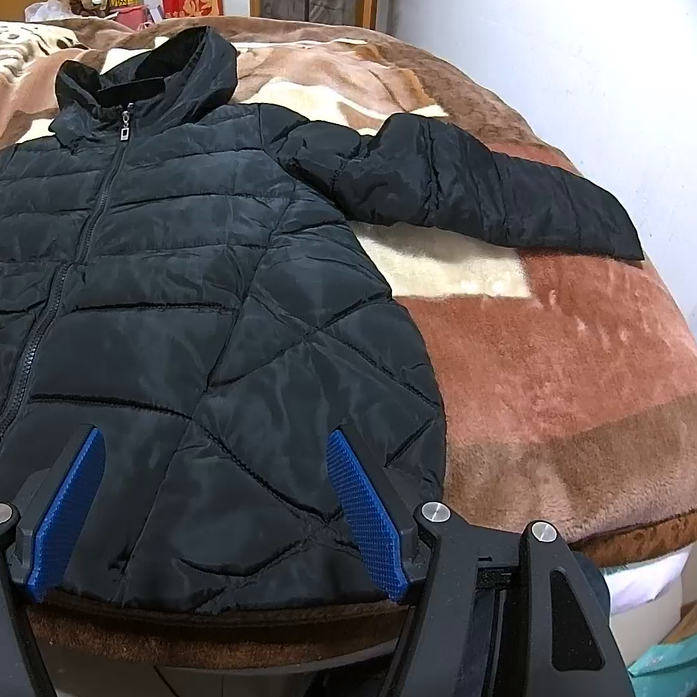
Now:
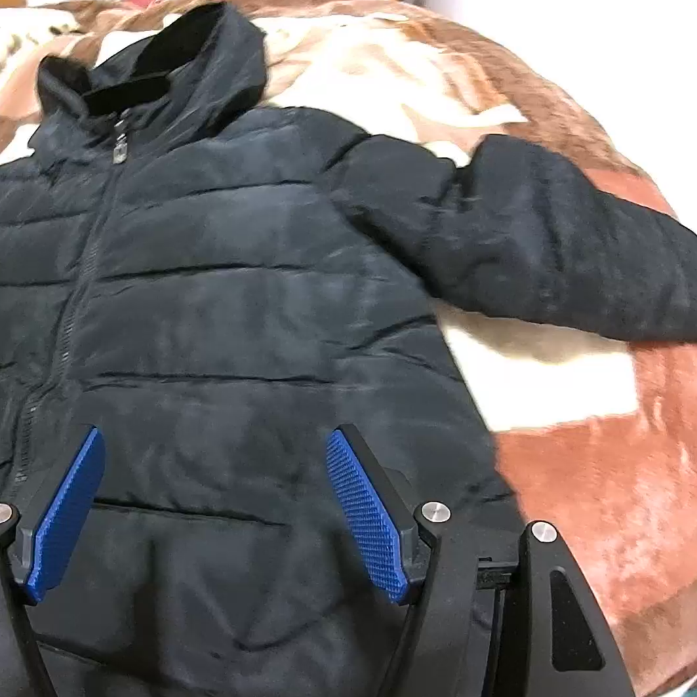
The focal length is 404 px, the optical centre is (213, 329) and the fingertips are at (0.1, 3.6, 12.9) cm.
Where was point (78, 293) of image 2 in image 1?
[96, 214]
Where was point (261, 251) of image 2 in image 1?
[225, 185]
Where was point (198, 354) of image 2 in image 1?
[181, 235]
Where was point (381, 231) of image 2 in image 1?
[307, 172]
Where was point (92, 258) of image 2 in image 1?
[106, 195]
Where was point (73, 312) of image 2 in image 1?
[93, 223]
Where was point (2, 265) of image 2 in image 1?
[35, 201]
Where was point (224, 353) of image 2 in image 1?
[199, 233]
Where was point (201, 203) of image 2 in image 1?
[185, 161]
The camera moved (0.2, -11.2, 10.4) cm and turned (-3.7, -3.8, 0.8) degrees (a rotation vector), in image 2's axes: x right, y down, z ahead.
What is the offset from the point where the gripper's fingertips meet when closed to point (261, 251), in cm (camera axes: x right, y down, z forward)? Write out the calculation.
In image 1: (225, 185)
Lens distortion: too large to triangulate
Depth by eye ≈ 25.7 cm
Right of the camera = (x - centre x) · depth / focal length = (261 - 213) · 25.7 / 404 = 3.1 cm
Down from the camera = (y - centre y) · depth / focal length = (251 - 329) · 25.7 / 404 = -5.0 cm
From the fingertips = (right, down, depth) - fingertips = (3.1, -5.0, 25.7) - (0.1, 3.6, 12.9) = (3.0, -8.6, 12.8) cm
Would closing now pinch that exact spot? no
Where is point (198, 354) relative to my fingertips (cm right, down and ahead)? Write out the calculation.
In image 1: (181, 235)
Lens distortion: small
Without the rotation = (181, 235) rotated by (3.7, 3.8, -0.8) degrees = (206, 208)
Disparity in y = 208 - 354 = -146 px
Pixels from centre = 208 - 329 = -121 px
Depth = (focal length · move down - pixels from centre · move ahead) / disparity = (404 · (-11.2) - (-121) · 10.4) / (-146) = (-4524.8 - (-1258.4)) / (-146) = -3266.4 / (-146) = 22.4 cm
Right of the camera = (x - centre x) · depth / focal length = (198 - 213) · 22.4 / 404 = -0.8 cm
Down from the camera = (y - centre y) · depth / focal length = (354 - 329) · 22.4 / 404 = 1.4 cm
From the fingertips = (right, down, depth) - fingertips = (-0.8, 1.4, 22.4) - (0.1, 3.6, 12.9) = (-0.9, -2.2, 9.5) cm
Would closing now pinch that exact spot? no
